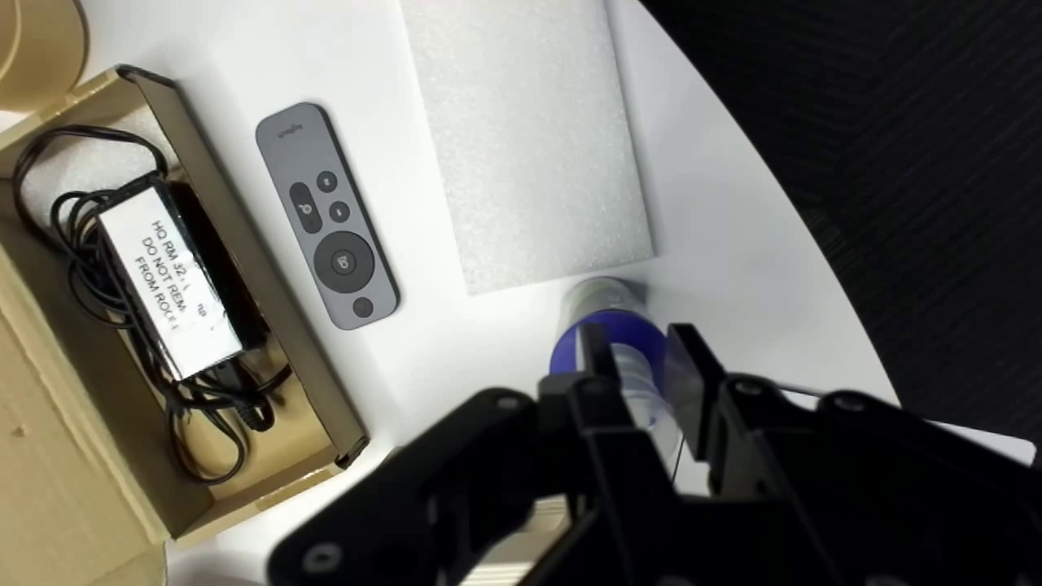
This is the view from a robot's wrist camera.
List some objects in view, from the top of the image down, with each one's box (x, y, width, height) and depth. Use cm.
white foam sheet: [401, 0, 252, 294], 35.1 cm
beige cup: [0, 0, 85, 112], 34.3 cm
open cardboard box: [0, 67, 367, 519], 35.5 cm
gray remote control: [256, 103, 142, 227], 36.7 cm
white foam sheet: [22, 106, 156, 120], 36.9 cm
black power adapter: [12, 125, 279, 360], 33.5 cm

